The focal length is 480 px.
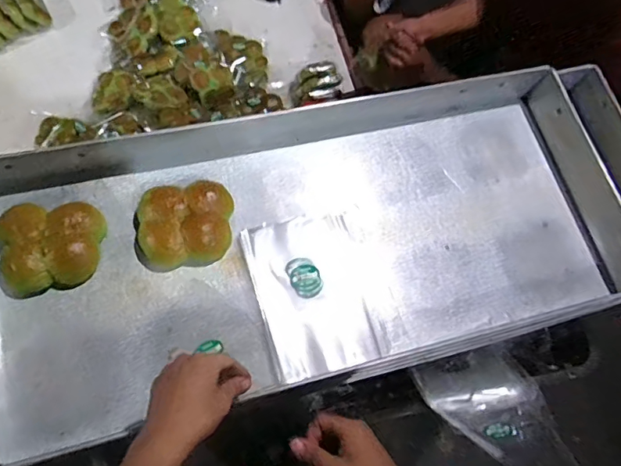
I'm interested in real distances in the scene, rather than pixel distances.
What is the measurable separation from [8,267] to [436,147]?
1.952 feet

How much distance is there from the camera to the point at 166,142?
0.631m

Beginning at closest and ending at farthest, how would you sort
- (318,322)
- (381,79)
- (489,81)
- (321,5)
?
1. (318,322)
2. (489,81)
3. (381,79)
4. (321,5)

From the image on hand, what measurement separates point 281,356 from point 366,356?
109 mm

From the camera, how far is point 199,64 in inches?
51.47

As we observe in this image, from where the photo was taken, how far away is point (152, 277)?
59.2cm

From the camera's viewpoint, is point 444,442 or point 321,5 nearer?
point 444,442

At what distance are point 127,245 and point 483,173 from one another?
517 mm

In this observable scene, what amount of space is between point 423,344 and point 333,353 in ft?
0.390

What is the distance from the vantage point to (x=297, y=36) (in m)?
1.560

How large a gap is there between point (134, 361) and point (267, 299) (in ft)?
0.582

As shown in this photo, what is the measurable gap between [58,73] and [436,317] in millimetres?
1304

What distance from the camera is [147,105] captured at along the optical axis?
4.042 feet

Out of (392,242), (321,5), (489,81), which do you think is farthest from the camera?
(321,5)

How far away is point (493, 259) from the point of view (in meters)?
0.692

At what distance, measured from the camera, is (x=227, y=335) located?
586mm

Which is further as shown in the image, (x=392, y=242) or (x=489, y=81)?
(x=489, y=81)

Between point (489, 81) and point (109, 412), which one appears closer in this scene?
point (109, 412)

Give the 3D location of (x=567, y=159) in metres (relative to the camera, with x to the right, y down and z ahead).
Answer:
(0.374, -0.106, 0.751)

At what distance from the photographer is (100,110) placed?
50.57 inches

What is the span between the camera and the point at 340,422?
46.5 cm

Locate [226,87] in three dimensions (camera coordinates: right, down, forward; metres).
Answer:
(-0.224, -0.380, 1.285)

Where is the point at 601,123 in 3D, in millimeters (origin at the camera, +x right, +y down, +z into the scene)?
(436, -163, 782)
